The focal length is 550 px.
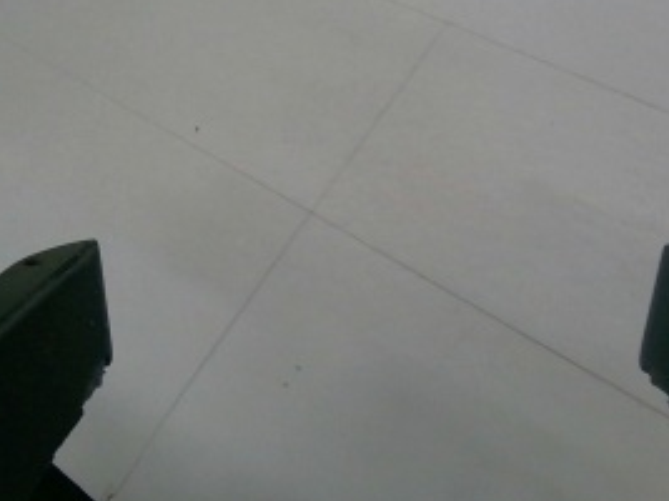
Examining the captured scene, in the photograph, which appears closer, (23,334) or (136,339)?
(23,334)

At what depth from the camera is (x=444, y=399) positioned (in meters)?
0.160

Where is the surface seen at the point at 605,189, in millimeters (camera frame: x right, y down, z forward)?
(87, -20, 176)

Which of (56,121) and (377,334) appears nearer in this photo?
(377,334)

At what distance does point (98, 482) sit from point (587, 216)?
0.558 feet

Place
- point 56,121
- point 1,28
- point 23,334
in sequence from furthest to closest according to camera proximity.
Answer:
point 1,28 > point 56,121 > point 23,334

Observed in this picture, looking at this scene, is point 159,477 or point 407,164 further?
point 407,164

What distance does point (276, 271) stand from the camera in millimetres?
178

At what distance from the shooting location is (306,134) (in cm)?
19.5

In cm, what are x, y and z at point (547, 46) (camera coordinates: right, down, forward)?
(7.8, -7.5, 19.7)

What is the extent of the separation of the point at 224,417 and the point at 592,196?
0.134m

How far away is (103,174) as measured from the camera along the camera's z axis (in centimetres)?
19.8

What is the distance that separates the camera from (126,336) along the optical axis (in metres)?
0.175

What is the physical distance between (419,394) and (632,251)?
0.079 meters

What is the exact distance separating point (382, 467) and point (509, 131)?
0.382 feet

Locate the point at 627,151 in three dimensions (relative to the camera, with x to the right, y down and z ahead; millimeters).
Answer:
(96, -33, 180)

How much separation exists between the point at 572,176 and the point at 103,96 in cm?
17.5

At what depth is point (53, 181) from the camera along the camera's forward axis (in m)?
0.199

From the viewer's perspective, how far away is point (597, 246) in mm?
170

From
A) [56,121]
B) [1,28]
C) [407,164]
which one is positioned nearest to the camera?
[407,164]

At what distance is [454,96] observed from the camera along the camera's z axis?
0.636 feet

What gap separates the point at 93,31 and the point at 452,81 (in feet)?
0.491

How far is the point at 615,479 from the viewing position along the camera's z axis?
148 mm
